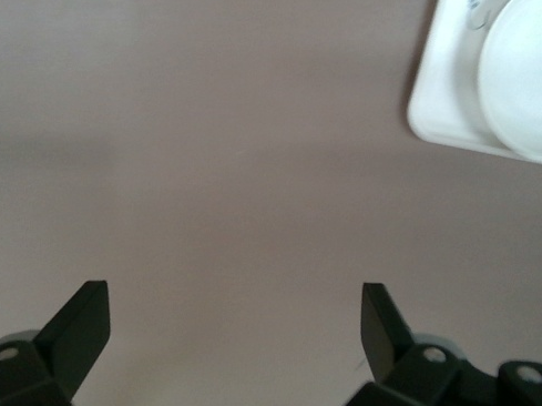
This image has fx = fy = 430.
Prompt: left/right distance from the fingertips to the plate located at (535, 74)
Response: 30.4 cm to the right.

Prompt: how far do I still have to push forward to be even with the plate located at (535, 74)
Response: 30.5 cm.

Prompt: wrist cam: the plate located at (535, 74) above or below the jaws' center line, how far
Response: 11.2 cm up.

